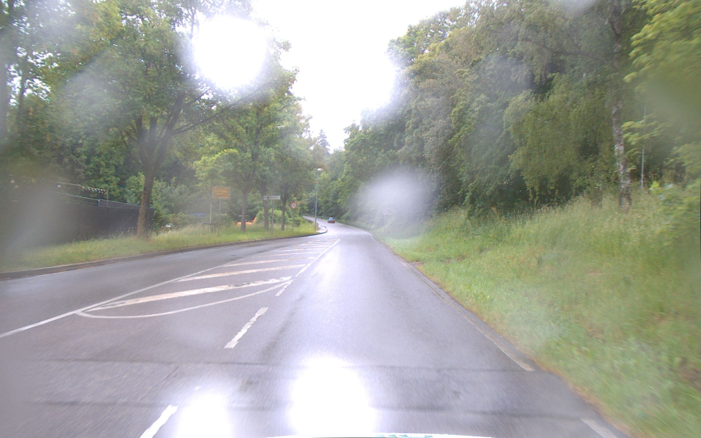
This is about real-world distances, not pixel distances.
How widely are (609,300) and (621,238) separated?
3.52m

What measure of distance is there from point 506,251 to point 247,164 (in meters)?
28.4

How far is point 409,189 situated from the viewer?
71.0 meters

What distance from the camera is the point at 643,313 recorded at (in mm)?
8811

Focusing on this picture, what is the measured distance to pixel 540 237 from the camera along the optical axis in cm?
1845

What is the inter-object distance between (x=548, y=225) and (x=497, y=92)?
15.5 m

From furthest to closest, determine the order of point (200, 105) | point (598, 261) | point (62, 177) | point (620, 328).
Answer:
point (62, 177), point (200, 105), point (598, 261), point (620, 328)

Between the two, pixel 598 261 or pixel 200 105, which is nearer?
pixel 598 261

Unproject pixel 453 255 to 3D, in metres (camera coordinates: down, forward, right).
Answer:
(1.50, 22.96, 3.77)

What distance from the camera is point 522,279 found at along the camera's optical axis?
14.3 m

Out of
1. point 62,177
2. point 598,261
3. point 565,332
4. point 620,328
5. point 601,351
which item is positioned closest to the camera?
point 601,351

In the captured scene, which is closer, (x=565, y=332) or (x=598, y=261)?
(x=565, y=332)

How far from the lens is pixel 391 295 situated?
460 inches

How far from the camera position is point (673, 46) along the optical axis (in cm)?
786

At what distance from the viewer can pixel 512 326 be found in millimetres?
8501

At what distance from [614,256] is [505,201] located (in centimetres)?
1416

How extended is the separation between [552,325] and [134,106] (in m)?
19.2

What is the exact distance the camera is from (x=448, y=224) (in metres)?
35.6

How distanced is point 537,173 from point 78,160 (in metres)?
65.9

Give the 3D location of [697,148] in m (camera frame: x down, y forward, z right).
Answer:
(-1.06, 9.82, 5.69)

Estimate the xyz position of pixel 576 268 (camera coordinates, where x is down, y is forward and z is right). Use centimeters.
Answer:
(111, 1299, 486)

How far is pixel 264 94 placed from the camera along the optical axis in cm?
2717

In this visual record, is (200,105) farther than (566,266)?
Yes
